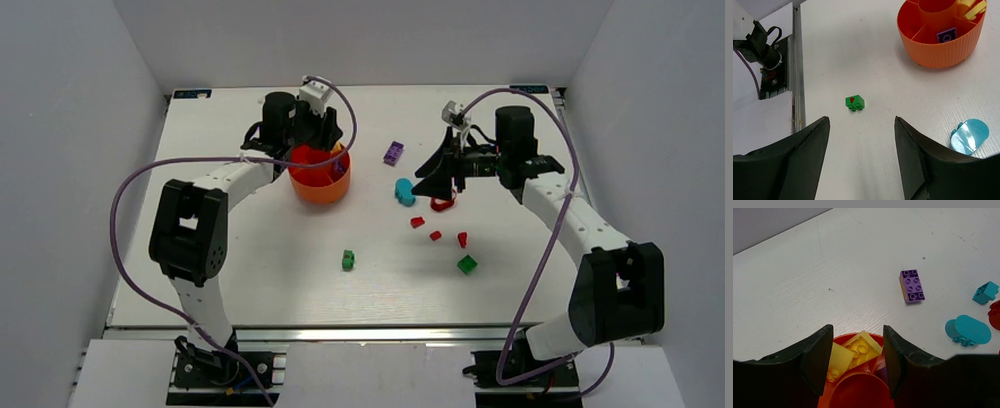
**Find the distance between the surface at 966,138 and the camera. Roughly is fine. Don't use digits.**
Two hundred seventy-four millimetres

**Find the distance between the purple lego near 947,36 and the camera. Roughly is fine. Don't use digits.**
Three hundred six millimetres

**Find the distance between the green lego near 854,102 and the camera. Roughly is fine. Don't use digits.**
Three hundred seventy-nine millimetres

